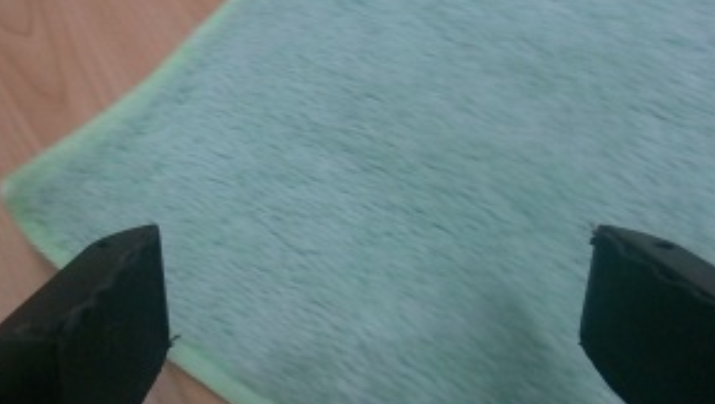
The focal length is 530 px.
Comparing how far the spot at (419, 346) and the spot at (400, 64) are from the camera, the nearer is the spot at (419, 346).
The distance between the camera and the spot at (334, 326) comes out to 13.1 centimeters.
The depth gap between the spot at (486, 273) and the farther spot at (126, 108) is 3.4 centimeters.
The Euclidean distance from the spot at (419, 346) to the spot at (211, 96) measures 10.2 centimeters.
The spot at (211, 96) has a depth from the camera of 17.0 centimeters.
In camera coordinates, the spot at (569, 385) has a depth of 12.2 centimeters.
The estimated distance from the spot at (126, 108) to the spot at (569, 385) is 15.1 centimeters.
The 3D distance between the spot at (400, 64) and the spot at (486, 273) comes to 7.3 centimeters.
